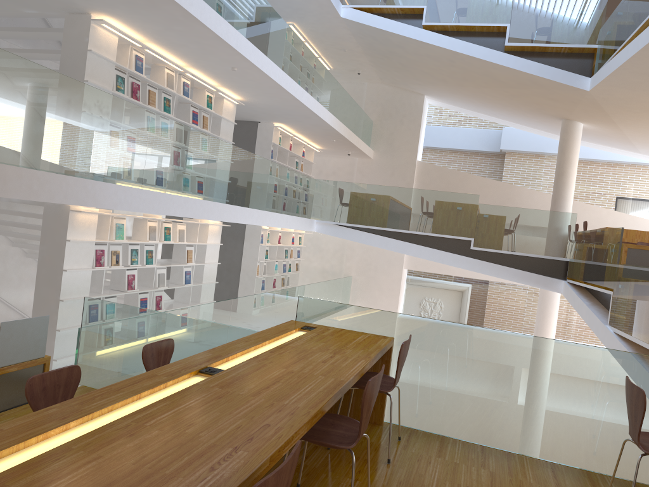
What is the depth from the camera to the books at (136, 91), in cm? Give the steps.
Opposite edges: (135, 82), (135, 100)
True span across the line of sight ≈ 22.1 cm
Span in pixels = 100 - 82 = 18 px
Focal length ≈ 560 px
Depth = focal length × true span / span in pixels = 560 × 22.1 / 18 = 687.6 cm
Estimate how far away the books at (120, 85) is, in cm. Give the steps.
Opposite edges: (120, 75), (120, 93)
True span across the line of sight ≈ 20.6 cm
Span in pixels = 93 - 75 = 18 px
Depth = focal length × true span / span in pixels = 560 × 20.6 / 18 = 640.9 cm
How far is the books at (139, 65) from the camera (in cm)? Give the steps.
Opposite edges: (139, 55), (139, 73)
True span across the line of sight ≈ 21.2 cm
Span in pixels = 73 - 55 = 18 px
Depth = focal length × true span / span in pixels = 560 × 21.2 / 18 = 659.6 cm
